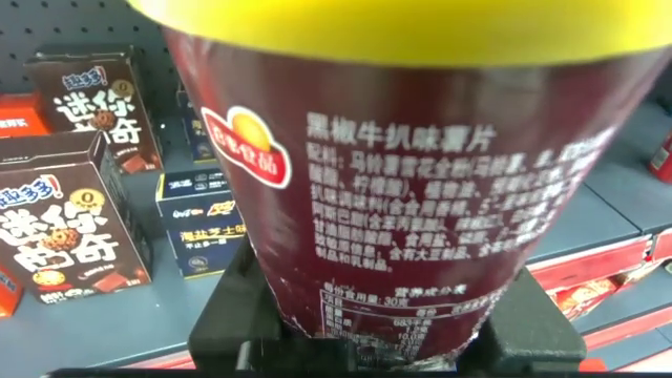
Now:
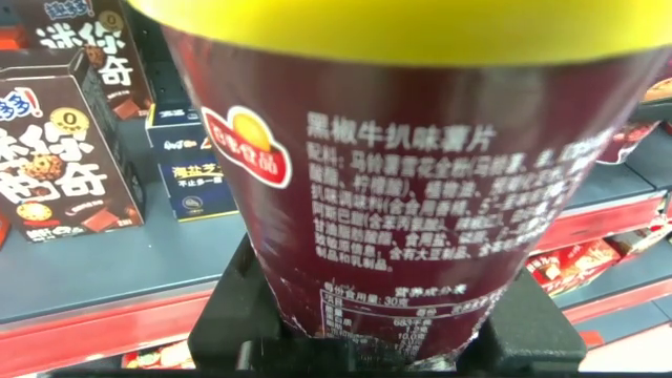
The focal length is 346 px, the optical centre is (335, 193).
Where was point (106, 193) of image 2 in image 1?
[117, 258]
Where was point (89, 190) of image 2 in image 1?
[102, 256]
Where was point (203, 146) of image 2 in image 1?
[209, 213]
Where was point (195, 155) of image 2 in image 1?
[202, 221]
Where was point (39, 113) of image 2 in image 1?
[60, 195]
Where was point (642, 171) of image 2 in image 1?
[628, 214]
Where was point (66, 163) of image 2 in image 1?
[82, 235]
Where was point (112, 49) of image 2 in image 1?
[123, 112]
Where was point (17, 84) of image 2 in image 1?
[42, 172]
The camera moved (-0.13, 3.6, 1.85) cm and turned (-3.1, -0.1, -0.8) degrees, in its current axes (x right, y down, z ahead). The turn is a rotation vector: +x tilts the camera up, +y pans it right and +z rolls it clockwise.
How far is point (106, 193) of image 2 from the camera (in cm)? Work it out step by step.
In image 1: (117, 258)
Lens distortion: small
Corrected for the turn = (117, 258) rotated by (3.1, 0.1, 0.8) degrees = (119, 236)
Parallax in y = 236 − 193 = 43 px
Pixels from centre = 236 − 193 = 43 px
Depth = (focal length × move down − pixels from centre × move ahead) ÷ parallax = (346 × 3.6 − 43 × 1.85) ÷ 43 = (1245.6 − 79.55) ÷ 43 = 1166.05 ÷ 43 = 27.1 cm
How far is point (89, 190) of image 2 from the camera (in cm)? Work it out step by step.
In image 1: (102, 256)
Lens distortion: small
Corrected for the turn = (102, 256) rotated by (3.1, 0.1, 0.8) degrees = (104, 234)
Parallax in y = 234 − 190 = 44 px
Pixels from centre = 234 − 193 = 41 px
Depth = (focal length × move down − pixels from centre × move ahead) ÷ parallax = (346 × 3.6 − 41 × 1.85) ÷ 44 = (1245.6 − 75.85) ÷ 44 = 1169.75 ÷ 44 = 26.6 cm
